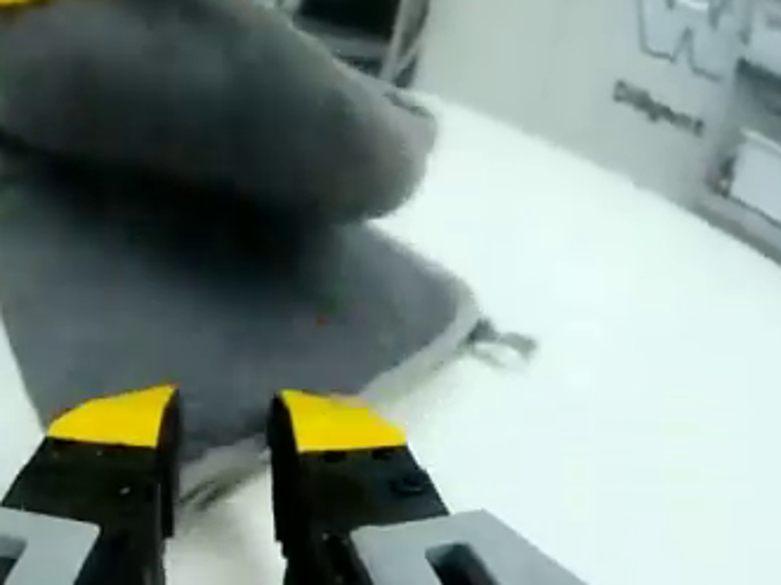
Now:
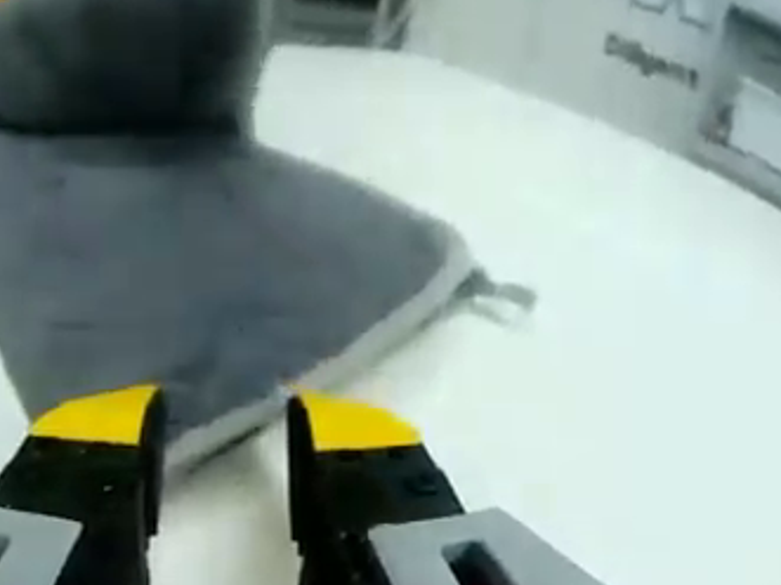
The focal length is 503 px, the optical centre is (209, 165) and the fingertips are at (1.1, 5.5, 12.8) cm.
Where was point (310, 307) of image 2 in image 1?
[324, 350]
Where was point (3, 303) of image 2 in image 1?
[25, 319]
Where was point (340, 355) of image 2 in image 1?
[351, 395]
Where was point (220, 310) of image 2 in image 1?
[237, 341]
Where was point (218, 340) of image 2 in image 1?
[234, 370]
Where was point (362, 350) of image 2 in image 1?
[371, 393]
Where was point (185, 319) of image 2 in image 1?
[203, 347]
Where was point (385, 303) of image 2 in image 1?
[397, 350]
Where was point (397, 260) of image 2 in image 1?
[409, 306]
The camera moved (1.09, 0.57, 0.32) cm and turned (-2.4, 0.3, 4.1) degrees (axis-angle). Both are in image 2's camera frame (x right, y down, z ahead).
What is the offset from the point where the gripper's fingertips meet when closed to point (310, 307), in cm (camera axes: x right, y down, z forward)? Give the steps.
Same point in image 1: (324, 350)
Lens distortion: too large to triangulate
Estimated depth: about 16.7 cm
Right of the camera: about 3.5 cm
Down from the camera: about 5.0 cm
Offset = (right, down, depth) - fingertips = (3.5, 5.0, 16.7) - (1.1, 5.5, 12.8) = (2.4, -0.5, 3.9) cm
Is that point where the fingertips would close? no
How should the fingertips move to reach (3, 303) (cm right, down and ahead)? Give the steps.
Same point in image 1: (25, 319)
Lens distortion: too large to triangulate
Estimated depth: about 16.7 cm
Right of the camera: about -7.5 cm
Down from the camera: about 5.0 cm
Offset = (right, down, depth) - fingertips = (-7.5, 5.0, 16.7) - (1.1, 5.5, 12.8) = (-8.6, -0.5, 3.9) cm
Is that point where the fingertips would close? no
